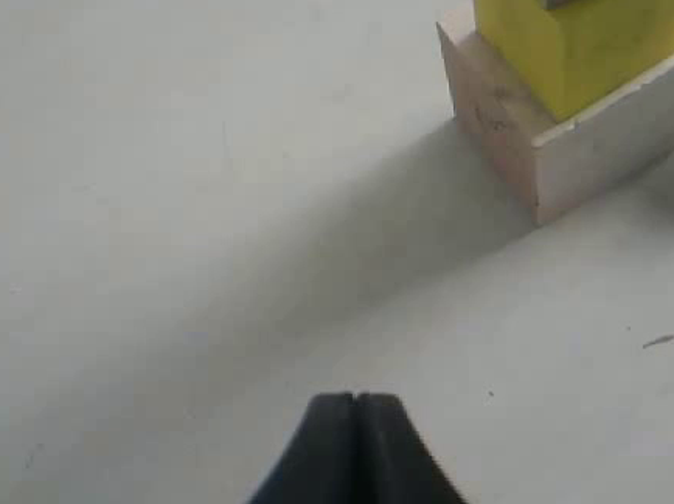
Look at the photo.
Depth-wise, of point (379, 238) and point (486, 0), the nearer is point (486, 0).
The camera sees point (194, 203) at a depth of 426 mm.
The scene depth at point (333, 275) is 389 mm.
